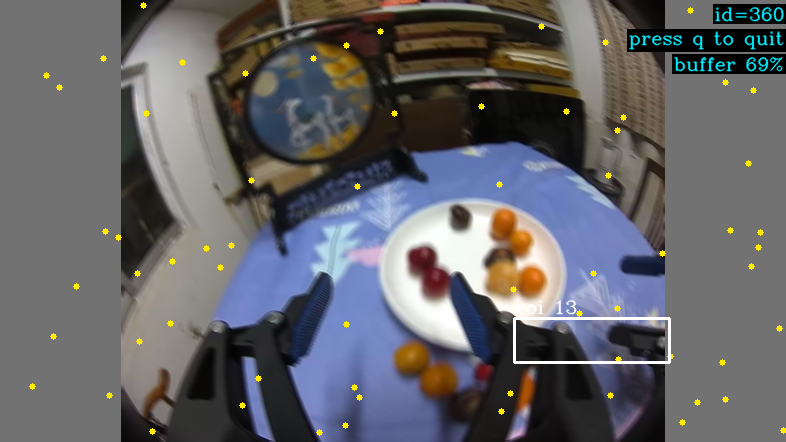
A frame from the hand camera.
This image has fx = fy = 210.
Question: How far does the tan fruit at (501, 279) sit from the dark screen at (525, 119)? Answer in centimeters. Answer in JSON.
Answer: {"answer_cm": 121.9}

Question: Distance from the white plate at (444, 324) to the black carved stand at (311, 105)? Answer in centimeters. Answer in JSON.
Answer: {"answer_cm": 45.7}

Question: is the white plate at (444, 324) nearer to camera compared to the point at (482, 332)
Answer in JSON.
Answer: {"answer": false}

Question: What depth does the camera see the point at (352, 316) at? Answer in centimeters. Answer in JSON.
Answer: {"answer_cm": 25.6}

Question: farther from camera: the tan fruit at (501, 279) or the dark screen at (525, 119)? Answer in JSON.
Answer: {"answer": "dark screen"}

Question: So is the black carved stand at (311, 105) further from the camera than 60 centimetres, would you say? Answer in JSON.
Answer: {"answer": false}

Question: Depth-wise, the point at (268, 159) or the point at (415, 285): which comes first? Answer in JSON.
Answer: {"answer": "point at (415, 285)"}

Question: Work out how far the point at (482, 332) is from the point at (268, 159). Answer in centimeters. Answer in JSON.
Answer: {"answer_cm": 144.4}

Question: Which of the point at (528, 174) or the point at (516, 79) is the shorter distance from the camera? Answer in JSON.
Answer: {"answer": "point at (528, 174)"}

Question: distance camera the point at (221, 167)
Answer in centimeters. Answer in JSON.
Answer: {"answer_cm": 101.8}

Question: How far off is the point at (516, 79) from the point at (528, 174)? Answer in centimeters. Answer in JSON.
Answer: {"answer_cm": 109.5}

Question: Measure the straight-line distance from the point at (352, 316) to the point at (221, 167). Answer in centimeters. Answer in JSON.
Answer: {"answer_cm": 140.8}

